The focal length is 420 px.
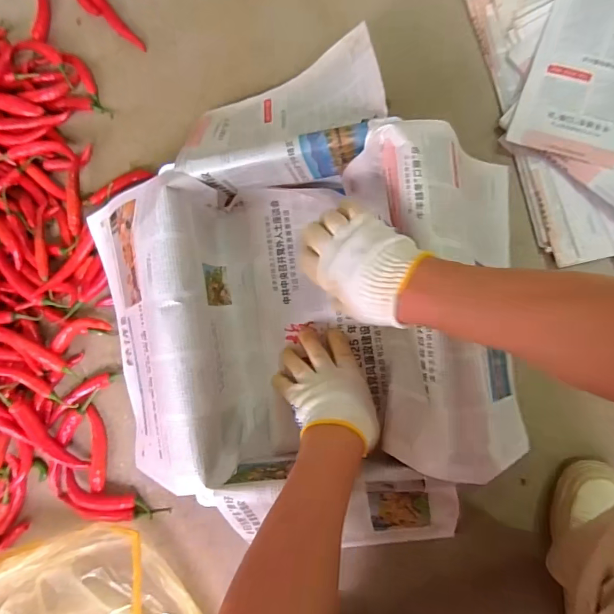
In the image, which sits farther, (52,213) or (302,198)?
(52,213)

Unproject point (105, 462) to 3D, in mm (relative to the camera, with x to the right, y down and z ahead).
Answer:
(-311, 239, 652)

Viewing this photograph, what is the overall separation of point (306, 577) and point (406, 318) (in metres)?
0.222

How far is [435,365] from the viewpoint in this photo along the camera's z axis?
0.428 metres

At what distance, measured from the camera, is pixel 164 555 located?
0.635 m

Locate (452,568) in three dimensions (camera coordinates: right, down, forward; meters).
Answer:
(0.201, 0.362, 0.586)

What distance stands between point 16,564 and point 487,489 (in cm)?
67.2

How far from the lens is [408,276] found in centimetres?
37.4

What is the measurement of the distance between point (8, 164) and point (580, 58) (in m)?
0.855

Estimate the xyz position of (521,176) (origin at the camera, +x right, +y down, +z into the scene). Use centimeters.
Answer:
(29.1, -17.7, 57.0)

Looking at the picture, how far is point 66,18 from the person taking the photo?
687 mm

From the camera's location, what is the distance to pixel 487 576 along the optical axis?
57.4 cm

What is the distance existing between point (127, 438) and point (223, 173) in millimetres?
429

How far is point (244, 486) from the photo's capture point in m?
0.483

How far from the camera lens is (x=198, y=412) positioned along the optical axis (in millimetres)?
483

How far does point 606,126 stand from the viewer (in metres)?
0.539

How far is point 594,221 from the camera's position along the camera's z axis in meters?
0.548

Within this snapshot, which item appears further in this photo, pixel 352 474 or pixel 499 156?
pixel 499 156

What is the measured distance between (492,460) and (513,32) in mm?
563

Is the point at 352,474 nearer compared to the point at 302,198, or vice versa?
the point at 352,474

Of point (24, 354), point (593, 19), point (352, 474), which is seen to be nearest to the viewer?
point (352, 474)

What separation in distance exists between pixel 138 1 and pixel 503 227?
673 millimetres

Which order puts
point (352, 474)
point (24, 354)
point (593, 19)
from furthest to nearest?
point (24, 354)
point (593, 19)
point (352, 474)
